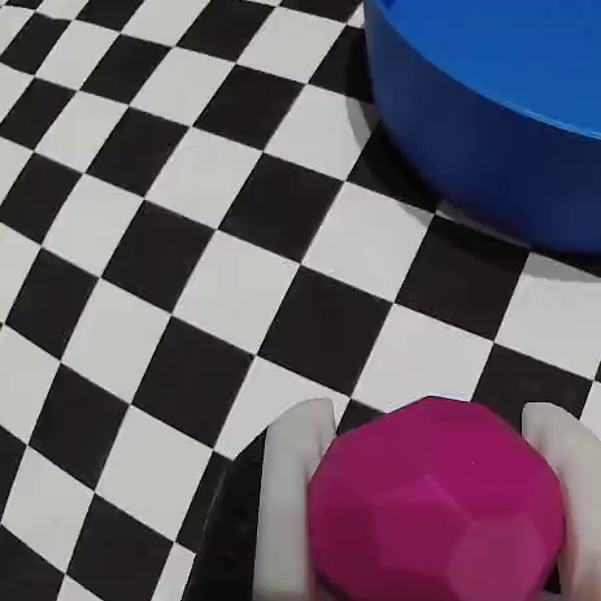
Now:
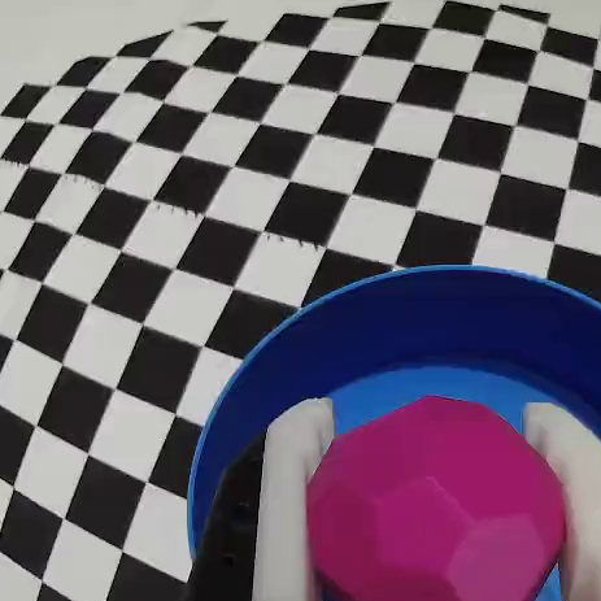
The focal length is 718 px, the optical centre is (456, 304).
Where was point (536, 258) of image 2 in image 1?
out of view
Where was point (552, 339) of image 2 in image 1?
out of view
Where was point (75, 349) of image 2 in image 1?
out of view
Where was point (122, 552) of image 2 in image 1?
[235, 65]
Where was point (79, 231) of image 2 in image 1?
out of view
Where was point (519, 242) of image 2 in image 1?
out of view
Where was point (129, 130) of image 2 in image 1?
out of view
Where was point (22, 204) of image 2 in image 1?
out of view
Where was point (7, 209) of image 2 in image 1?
out of view
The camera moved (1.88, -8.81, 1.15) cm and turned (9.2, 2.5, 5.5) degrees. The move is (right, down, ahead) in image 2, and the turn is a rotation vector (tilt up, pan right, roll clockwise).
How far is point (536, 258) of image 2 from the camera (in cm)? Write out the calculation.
In image 1: out of view, so can't triangulate
Depth ~ 19.5 cm
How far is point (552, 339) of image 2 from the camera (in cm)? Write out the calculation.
In image 1: out of view, so can't triangulate
Depth ~ 16.0 cm
